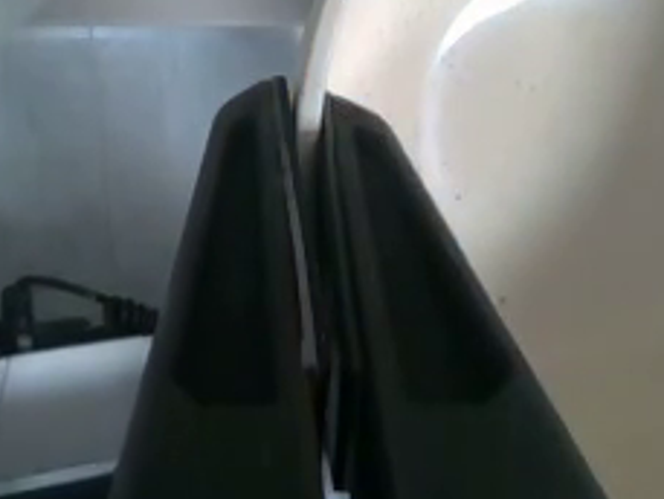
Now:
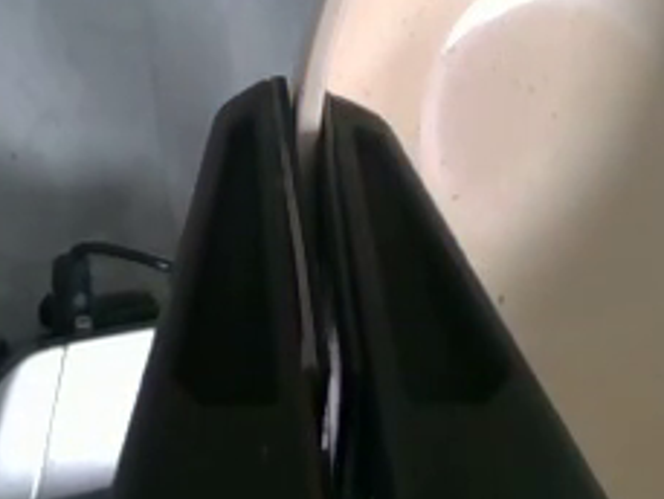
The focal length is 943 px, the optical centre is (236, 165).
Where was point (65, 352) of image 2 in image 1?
[7, 364]
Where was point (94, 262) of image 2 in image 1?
[35, 292]
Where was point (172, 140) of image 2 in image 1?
[115, 189]
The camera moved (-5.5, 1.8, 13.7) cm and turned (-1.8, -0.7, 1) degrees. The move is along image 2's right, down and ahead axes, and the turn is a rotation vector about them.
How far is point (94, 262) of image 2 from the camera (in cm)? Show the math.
Match in image 1: (35, 292)
Lens distortion: small
With the camera's turn undone = (35, 292) rotated by (1.8, 0.7, -1) degrees = (50, 265)
Disparity in x = 50 - 94 = -44 px
Pixels from centre = 50 - 236 = -186 px
Depth = (focal length × move right - pixels from centre × move ahead) / disparity = (943 × (-5.5) - (-186) × 13.7) / (-44) = (-5186.5 - (-2548.2)) / (-44) = -2638.3 / (-44) = 60.0 cm
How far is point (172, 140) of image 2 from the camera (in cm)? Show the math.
Match in image 1: (115, 189)
Lens distortion: small
With the camera's turn undone = (115, 189) rotated by (1.8, 0.7, -1) degrees = (127, 161)
Disparity in x = 127 - 172 = -45 px
Pixels from centre = 127 - 236 = -109 px
Depth = (focal length × move right - pixels from centre × move ahead) / disparity = (943 × (-5.5) - (-109) × 13.7) / (-45) = (-5186.5 - (-1493.3)) / (-45) = -3693.2 / (-45) = 82.1 cm
